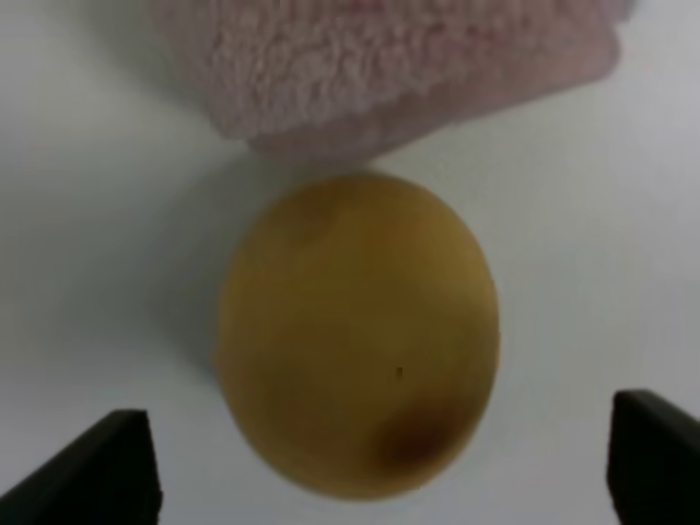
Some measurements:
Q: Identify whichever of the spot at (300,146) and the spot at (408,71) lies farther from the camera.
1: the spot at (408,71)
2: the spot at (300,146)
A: 2
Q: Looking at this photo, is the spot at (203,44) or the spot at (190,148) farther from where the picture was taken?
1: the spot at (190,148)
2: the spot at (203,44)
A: 1
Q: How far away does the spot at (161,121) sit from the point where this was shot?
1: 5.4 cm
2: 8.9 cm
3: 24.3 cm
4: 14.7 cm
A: 4
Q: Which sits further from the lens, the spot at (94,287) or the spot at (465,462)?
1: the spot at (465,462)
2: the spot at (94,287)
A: 1
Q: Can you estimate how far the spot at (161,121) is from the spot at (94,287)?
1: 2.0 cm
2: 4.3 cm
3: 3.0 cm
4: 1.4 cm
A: 2
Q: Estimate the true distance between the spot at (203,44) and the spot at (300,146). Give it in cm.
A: 2.1 cm
